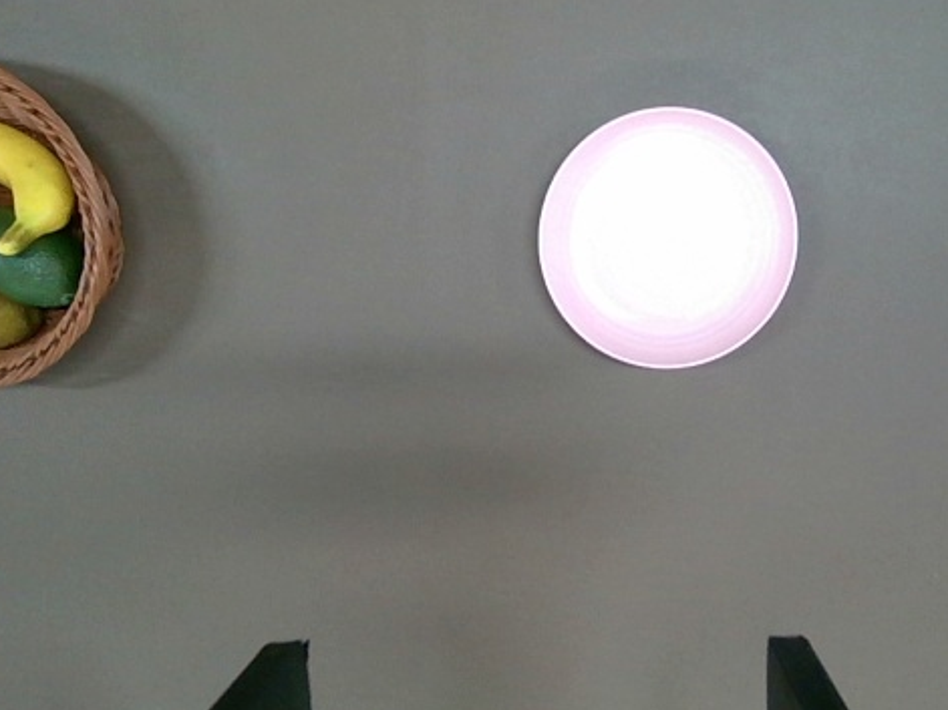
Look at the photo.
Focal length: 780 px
Q: Is the width of the pink plate near (671, 240) under 3 inches?
A: No.
Q: Measured from the camera's view, what's the offset of the banana near (13, 175) from the pink plate near (671, 240) in left/right, up/down and forward/back? Answer in inches.
A: left: 18.8, up: 1.5, back: 2.2
